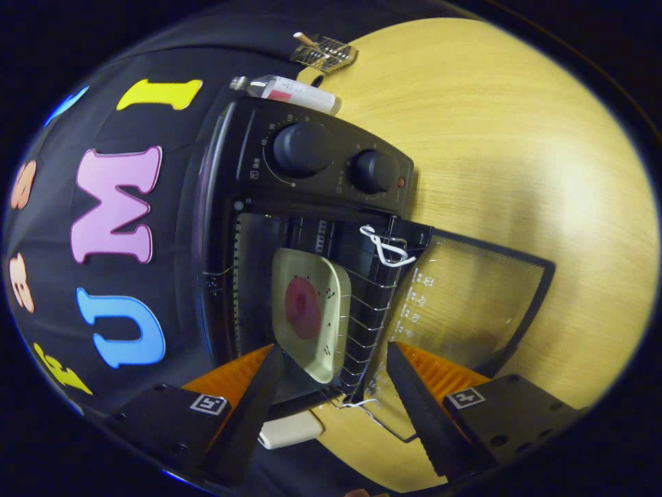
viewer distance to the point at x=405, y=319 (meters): 0.221
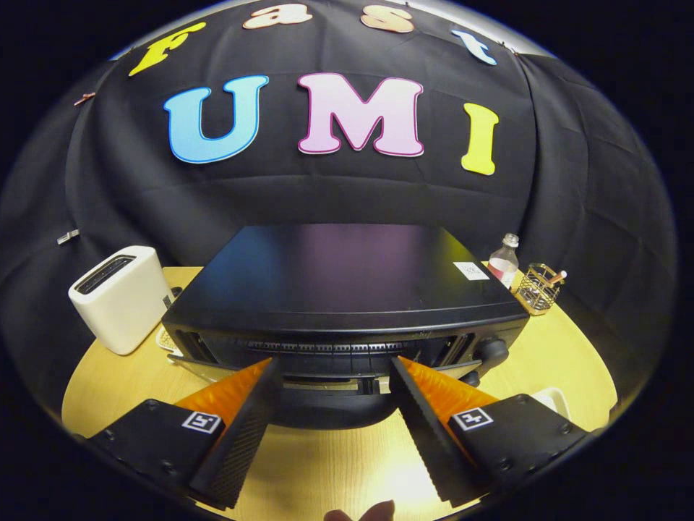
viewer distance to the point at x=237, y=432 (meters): 0.059
